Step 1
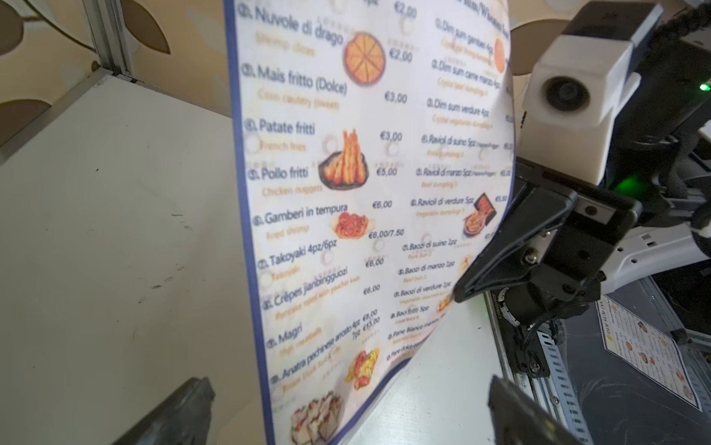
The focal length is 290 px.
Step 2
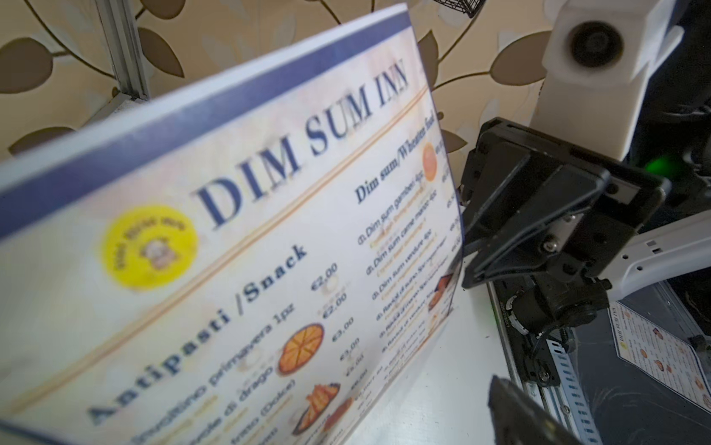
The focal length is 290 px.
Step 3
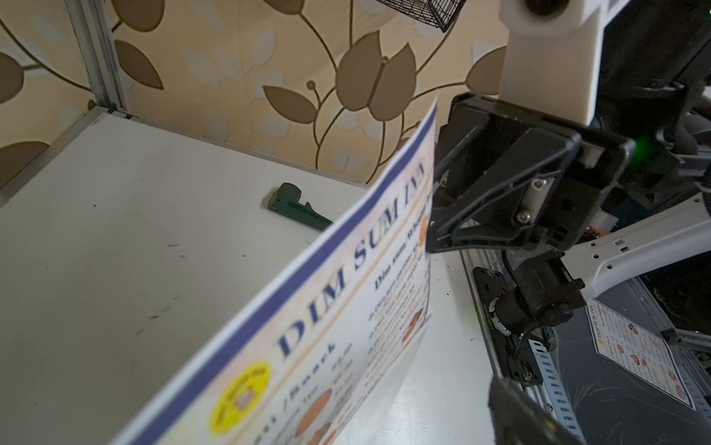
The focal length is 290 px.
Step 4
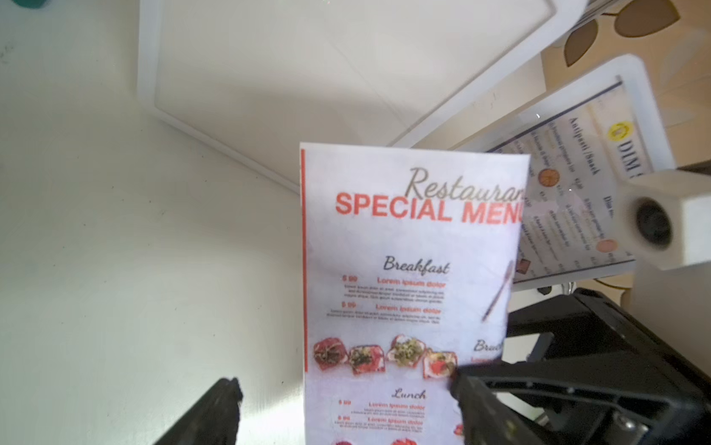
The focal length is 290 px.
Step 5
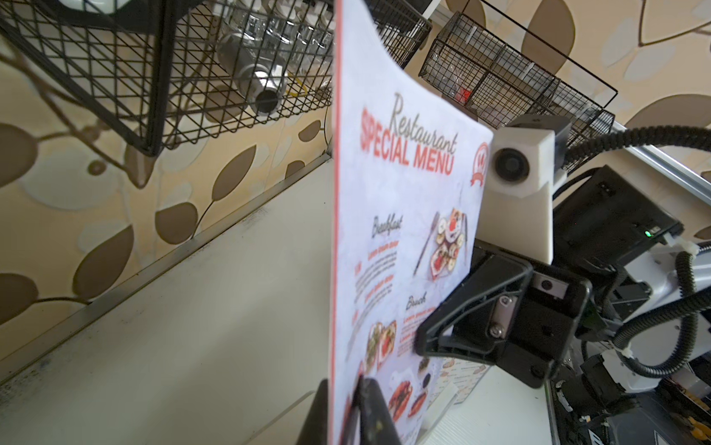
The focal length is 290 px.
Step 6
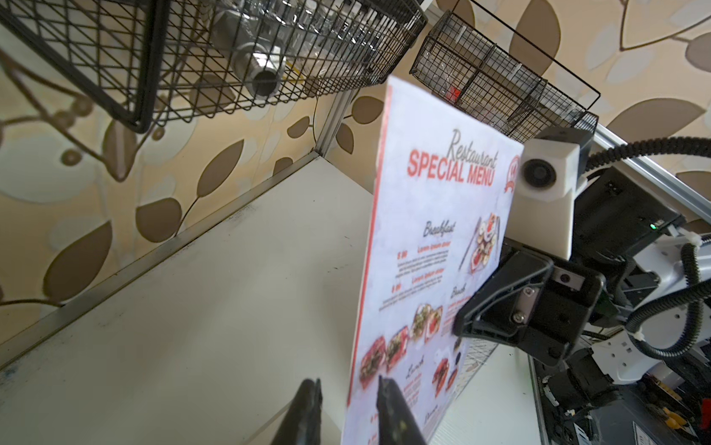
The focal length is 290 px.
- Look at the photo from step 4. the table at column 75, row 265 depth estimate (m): 0.177
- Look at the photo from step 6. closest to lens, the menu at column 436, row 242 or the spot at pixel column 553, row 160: menu at column 436, row 242
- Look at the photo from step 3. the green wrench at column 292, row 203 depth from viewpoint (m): 0.487
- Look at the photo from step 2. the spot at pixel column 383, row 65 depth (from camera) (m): 0.082
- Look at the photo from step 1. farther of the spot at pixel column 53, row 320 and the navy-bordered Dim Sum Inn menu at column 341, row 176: spot at pixel column 53, row 320
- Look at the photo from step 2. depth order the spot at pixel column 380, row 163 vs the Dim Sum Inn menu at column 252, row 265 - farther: spot at pixel column 380, row 163
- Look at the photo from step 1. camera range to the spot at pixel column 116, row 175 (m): 0.379
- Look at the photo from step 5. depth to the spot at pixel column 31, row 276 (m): 0.272
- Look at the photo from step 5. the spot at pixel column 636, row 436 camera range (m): 0.626
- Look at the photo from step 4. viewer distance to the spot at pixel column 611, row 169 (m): 0.219
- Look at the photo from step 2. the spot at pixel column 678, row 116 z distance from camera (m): 0.202
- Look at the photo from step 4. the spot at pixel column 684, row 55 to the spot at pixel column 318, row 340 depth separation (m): 0.404
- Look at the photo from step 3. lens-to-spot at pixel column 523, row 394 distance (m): 0.082
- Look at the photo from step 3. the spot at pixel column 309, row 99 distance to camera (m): 0.566
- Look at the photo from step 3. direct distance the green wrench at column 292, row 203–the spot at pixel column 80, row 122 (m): 0.375
